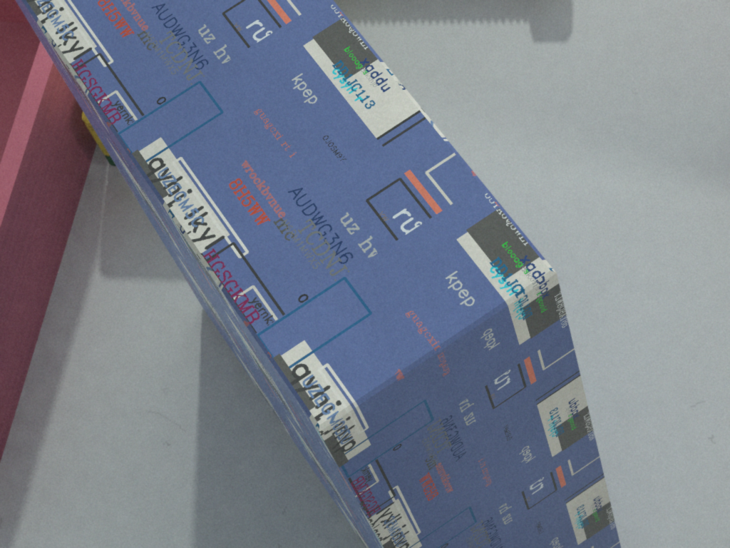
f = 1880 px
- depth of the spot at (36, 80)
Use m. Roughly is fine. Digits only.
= 0.62
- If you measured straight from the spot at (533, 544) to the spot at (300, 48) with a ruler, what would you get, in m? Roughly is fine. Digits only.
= 0.15
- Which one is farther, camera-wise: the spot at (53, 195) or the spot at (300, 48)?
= spot at (53, 195)
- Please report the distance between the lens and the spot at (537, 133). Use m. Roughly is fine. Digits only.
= 0.63
